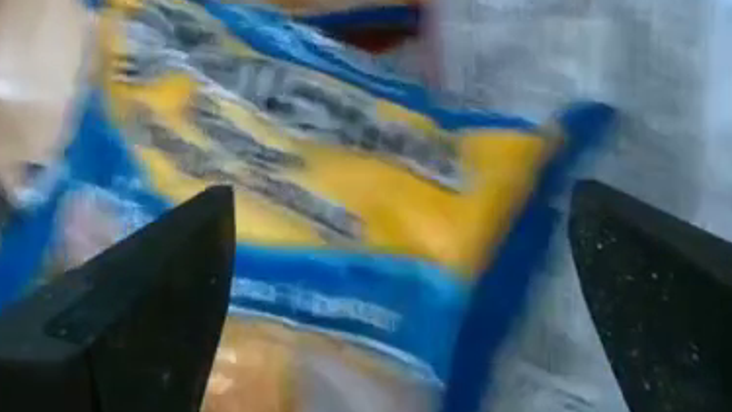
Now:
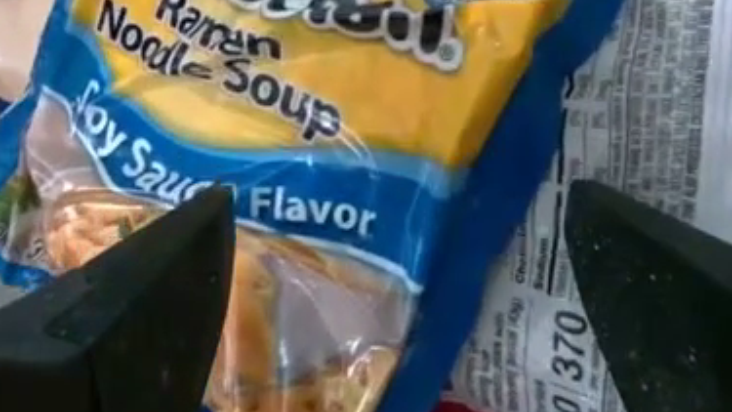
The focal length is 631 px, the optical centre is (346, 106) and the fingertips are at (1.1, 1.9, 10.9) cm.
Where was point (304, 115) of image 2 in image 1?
[328, 220]
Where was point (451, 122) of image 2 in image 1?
[463, 235]
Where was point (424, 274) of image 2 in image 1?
[445, 369]
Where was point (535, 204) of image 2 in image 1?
[545, 294]
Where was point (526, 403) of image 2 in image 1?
out of view
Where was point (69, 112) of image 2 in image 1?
[111, 206]
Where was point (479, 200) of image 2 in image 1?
[495, 299]
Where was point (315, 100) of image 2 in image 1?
[337, 208]
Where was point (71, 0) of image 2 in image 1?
[105, 102]
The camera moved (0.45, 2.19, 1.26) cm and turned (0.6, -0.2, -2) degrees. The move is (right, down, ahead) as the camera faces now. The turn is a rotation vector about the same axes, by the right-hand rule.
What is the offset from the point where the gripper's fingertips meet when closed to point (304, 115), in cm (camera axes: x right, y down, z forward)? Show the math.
Same point in image 1: (328, 220)
Lens distortion: small
Corrected for the turn = (328, 220) rotated by (-0.6, 0.2, 2) degrees = (326, 226)
Parallax in y = 226 − 115 = 111 px
Pixels from centre = 226 − 106 = 120 px
Depth = (focal length × move down − pixels from centre × move ahead) / parallax = (631 × 2.19 − 120 × 1.26) / 111 = (1381.89 − 151.2) / 111 = 1230.69 / 111 = 11.1 cm
Right of the camera = (x − centre x) × depth / focal length = (304 − 346) × 11.1 / 631 = -0.7 cm
Down from the camera = (y − centre y) × depth / focal length = (115 − 106) × 11.1 / 631 = 0.2 cm
From the fingertips = (right, down, depth) − fingertips = (-0.7, 0.2, 11.1) − (1.1, 1.9, 10.9) = (-1.8, -1.7, 0.2) cm
Between the fingers? maybe
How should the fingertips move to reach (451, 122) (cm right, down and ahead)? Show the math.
Same point in image 1: (463, 235)
Lens distortion: small
Corrected for the turn = (463, 235) rotated by (-0.6, 0.2, 2) degrees = (461, 246)
Parallax in y = 246 − 122 = 124 px
Pixels from centre = 246 − 106 = 140 px
Depth = (focal length × move down − pixels from centre × move ahead) / parallax = (631 × 2.19 − 140 × 1.26) / 124 = (1381.89 − 176.4) / 124 = 1205.49 / 124 = 9.7 cm
Right of the camera = (x − centre x) × depth / focal length = (451 − 346) × 9.7 / 631 = 1.6 cm
Down from the camera = (y − centre y) × depth / focal length = (122 − 106) × 9.7 / 631 = 0.2 cm
From the fingertips = (right, down, depth) − fingertips = (1.6, 0.2, 9.7) − (1.1, 1.9, 10.9) = (0.5, -1.7, -1.2) cm
Between the fingers? no
